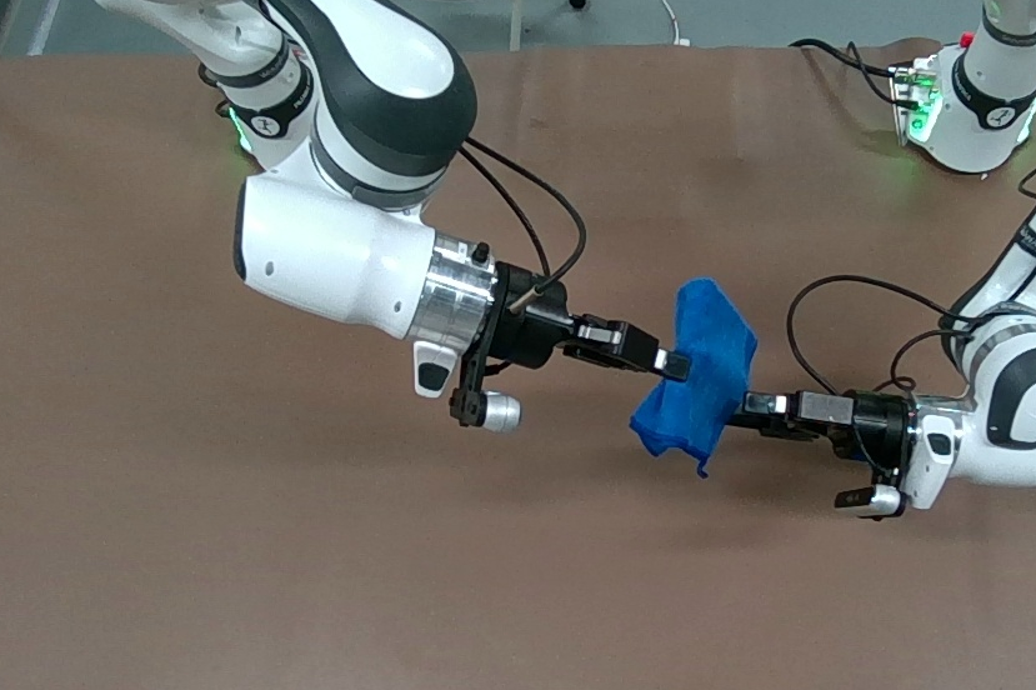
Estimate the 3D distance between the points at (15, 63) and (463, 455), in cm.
108.4
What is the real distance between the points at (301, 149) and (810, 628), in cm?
79.7
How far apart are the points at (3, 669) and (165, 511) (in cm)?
26.5
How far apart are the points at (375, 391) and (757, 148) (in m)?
0.707
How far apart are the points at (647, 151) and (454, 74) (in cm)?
80.6
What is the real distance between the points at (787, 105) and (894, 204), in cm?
24.6
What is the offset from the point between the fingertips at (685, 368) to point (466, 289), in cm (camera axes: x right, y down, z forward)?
-16.7, -4.9, -12.0
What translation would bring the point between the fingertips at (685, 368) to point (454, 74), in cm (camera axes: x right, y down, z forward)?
-16.4, -18.0, -17.8
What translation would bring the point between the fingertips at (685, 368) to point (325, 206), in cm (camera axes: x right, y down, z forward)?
-25.8, -10.0, -15.4
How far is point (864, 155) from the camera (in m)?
1.305
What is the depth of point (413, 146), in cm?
53.0
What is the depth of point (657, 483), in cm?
111.5
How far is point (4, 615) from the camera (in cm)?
107.2
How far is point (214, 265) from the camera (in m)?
1.252
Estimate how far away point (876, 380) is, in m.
1.162
